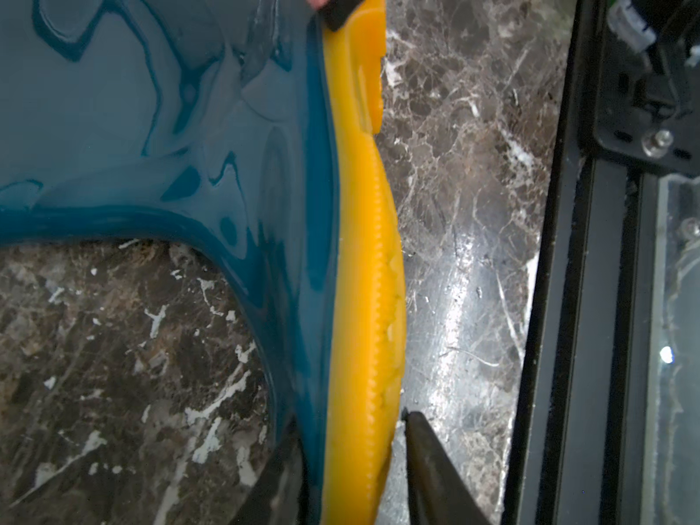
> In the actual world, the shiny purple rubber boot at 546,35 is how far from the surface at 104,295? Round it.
no shiny purple rubber boot visible
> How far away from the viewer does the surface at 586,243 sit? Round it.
16 centimetres
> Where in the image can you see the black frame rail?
575,318
